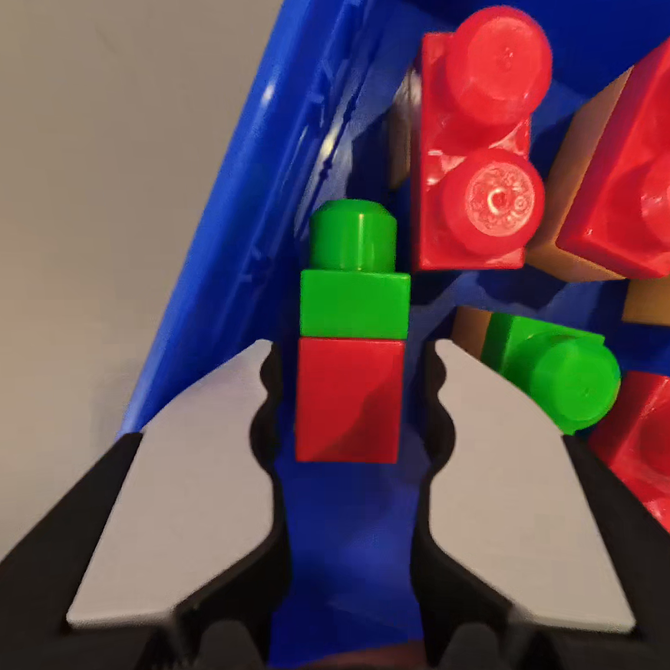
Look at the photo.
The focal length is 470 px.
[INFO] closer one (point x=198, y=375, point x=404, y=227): point x=198, y=375
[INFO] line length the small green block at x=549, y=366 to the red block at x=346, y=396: 5.8 cm
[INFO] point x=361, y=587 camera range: 21.3 cm
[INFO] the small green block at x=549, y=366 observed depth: 12.8 cm
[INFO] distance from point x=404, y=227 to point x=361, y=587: 16.3 cm
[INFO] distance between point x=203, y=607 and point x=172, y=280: 15.6 cm
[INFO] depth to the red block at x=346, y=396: 14.0 cm
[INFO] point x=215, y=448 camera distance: 8.7 cm
